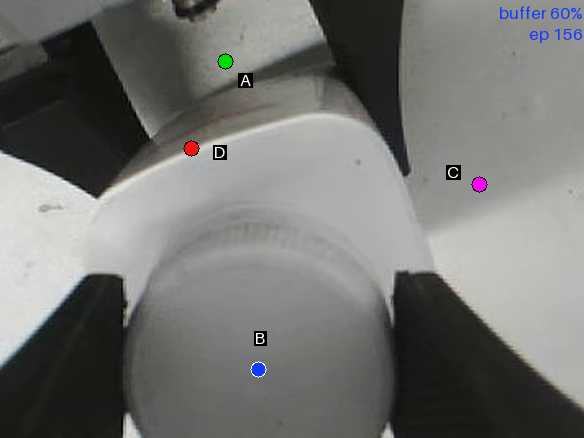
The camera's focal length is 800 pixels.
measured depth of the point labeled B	10.6 cm
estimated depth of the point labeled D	13.6 cm
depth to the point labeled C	23.1 cm
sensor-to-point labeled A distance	22.6 cm
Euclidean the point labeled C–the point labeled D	11.8 cm
